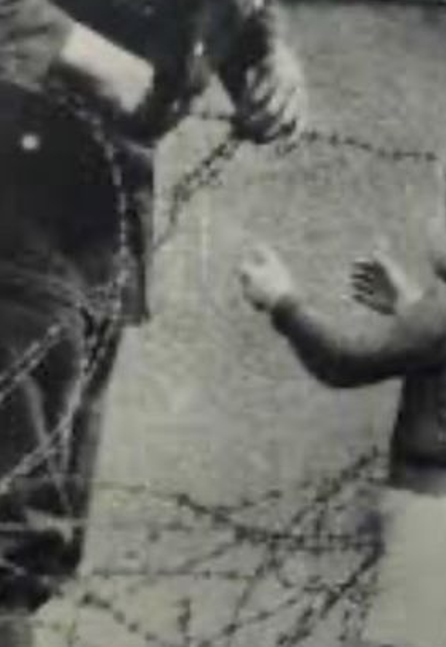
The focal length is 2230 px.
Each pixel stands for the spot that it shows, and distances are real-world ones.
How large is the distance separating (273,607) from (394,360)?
1.57ft

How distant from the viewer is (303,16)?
3.81m

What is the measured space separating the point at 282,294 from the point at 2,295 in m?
0.48

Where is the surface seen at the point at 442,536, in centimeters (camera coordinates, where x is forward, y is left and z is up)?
(389, -38, -37)

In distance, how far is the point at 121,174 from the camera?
3766 mm

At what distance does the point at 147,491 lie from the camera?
3818mm

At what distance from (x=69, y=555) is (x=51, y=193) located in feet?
2.01

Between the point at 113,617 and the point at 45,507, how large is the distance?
23 cm

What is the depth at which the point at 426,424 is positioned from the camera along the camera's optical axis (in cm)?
390

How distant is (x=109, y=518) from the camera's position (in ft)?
12.5

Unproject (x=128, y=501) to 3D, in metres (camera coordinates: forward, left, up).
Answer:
(3.81, 0.16, -0.30)

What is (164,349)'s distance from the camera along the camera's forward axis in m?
3.81

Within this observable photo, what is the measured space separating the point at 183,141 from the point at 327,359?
1.49ft

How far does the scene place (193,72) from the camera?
12.5 ft

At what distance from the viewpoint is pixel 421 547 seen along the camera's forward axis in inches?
154

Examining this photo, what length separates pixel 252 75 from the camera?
12.5 ft

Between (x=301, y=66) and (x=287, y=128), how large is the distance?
0.36 feet

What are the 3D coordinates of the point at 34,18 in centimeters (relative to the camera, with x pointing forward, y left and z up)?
(365, 31, 50)
